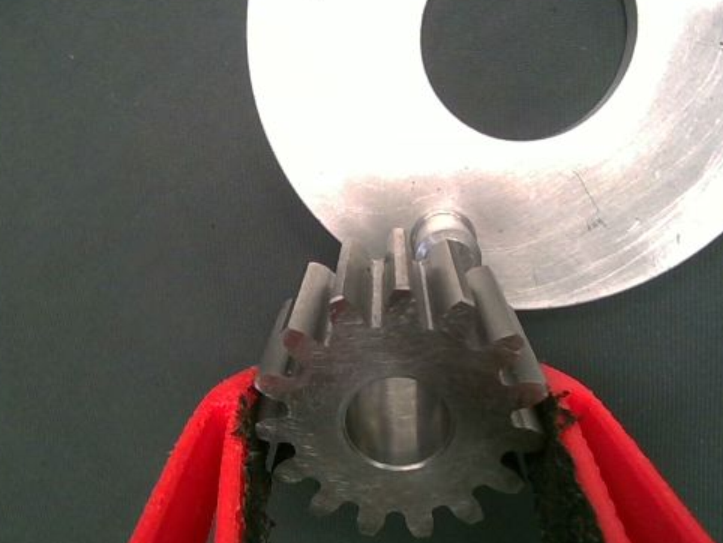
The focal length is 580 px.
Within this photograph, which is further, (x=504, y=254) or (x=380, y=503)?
(x=504, y=254)

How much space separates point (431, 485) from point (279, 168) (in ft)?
0.302

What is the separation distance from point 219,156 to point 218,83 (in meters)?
0.019

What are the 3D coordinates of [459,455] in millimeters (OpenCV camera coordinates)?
(14, 26, 84)

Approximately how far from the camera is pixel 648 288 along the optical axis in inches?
5.88

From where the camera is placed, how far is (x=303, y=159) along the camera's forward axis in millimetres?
144

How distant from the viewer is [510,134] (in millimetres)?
143

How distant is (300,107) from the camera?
141mm

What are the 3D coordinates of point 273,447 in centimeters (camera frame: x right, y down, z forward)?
(-1.3, 2.6, 8.4)

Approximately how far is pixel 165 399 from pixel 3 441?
0.056 meters

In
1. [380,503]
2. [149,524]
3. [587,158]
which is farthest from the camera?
[587,158]

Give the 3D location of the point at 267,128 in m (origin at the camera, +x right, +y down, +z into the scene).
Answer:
(-0.023, -0.036, 0.143)

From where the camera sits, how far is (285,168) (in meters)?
0.145

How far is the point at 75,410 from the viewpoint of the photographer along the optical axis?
171 mm

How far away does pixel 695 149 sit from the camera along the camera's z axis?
0.136 m

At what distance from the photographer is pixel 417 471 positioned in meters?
0.085

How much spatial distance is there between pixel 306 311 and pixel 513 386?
3.0cm

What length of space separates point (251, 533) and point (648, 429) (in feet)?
0.416

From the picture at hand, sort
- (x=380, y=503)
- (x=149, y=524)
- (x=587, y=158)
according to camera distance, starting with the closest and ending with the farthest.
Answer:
(x=149, y=524)
(x=380, y=503)
(x=587, y=158)

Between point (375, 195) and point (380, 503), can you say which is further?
point (375, 195)

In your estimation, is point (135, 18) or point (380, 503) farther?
point (135, 18)

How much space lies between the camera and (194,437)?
76mm

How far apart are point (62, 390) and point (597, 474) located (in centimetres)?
15.3
